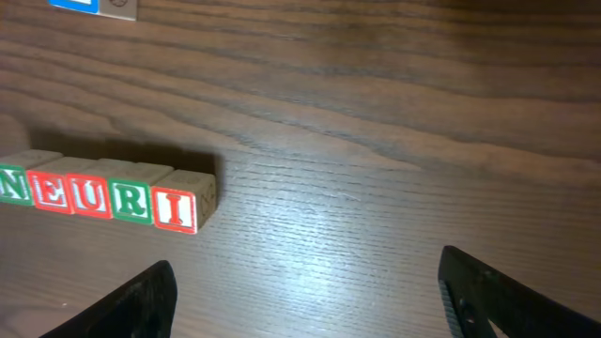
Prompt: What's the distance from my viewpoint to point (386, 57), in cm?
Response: Roughly 16.7 centimetres

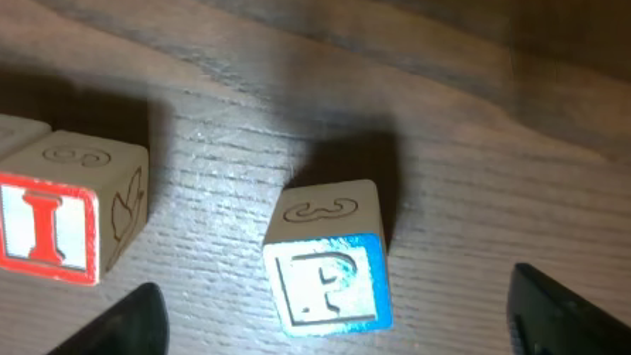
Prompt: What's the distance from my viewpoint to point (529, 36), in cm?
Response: Roughly 11.7 centimetres

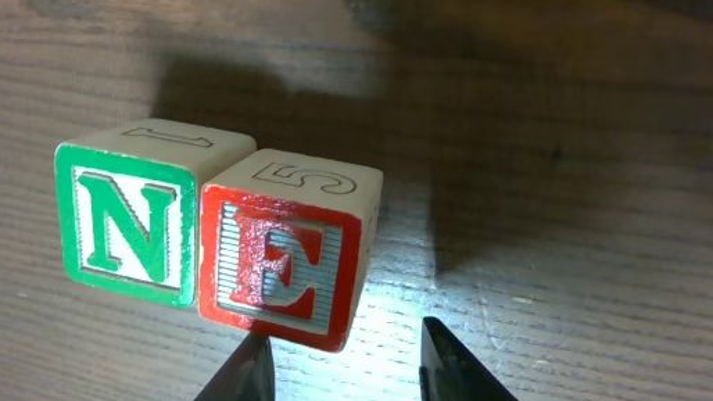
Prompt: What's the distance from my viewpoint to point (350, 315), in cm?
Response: Roughly 8.2 centimetres

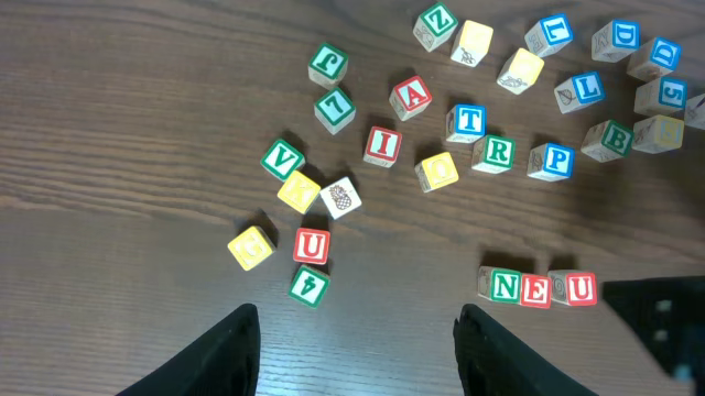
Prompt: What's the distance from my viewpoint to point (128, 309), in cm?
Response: Roughly 33.8 centimetres

